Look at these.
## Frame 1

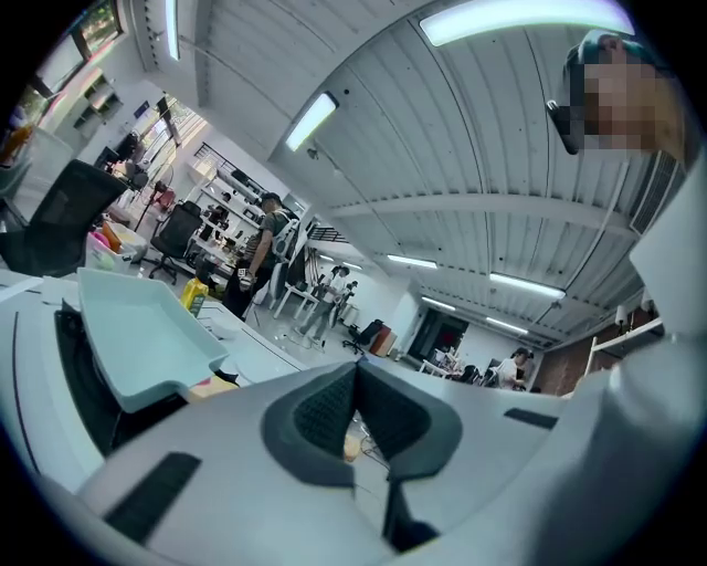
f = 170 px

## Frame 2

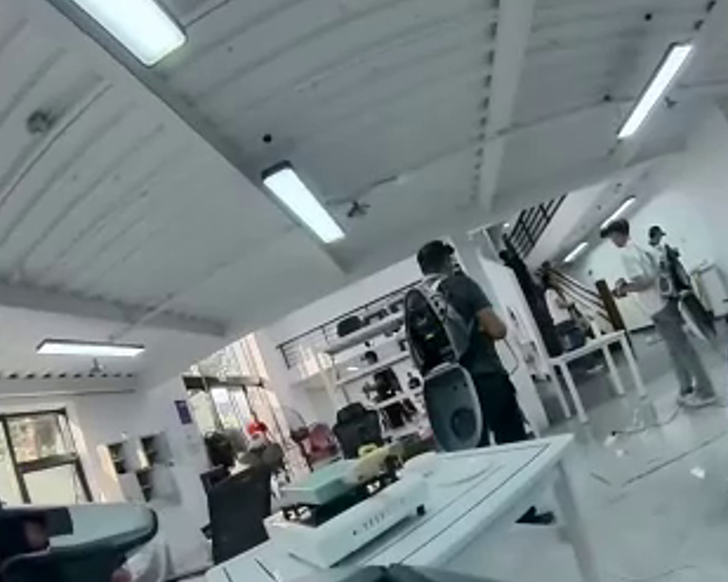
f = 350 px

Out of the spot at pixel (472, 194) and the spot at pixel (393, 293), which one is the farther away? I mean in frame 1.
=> The spot at pixel (393, 293)
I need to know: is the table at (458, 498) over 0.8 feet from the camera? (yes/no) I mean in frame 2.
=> Yes
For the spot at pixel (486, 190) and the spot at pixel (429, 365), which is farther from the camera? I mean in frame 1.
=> The spot at pixel (429, 365)
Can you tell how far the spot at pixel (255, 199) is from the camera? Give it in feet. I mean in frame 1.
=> Approximately 8.7 feet
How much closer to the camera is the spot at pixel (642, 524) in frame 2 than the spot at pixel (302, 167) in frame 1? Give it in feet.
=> 5.6 feet
